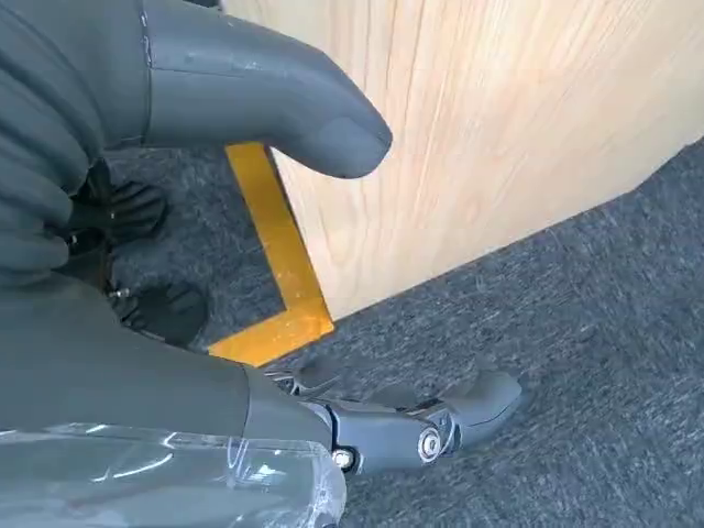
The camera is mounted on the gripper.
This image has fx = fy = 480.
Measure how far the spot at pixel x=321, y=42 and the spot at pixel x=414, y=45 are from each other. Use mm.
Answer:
50
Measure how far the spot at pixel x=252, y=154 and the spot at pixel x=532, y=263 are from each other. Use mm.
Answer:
481
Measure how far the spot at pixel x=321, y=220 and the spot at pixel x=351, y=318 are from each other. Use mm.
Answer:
349
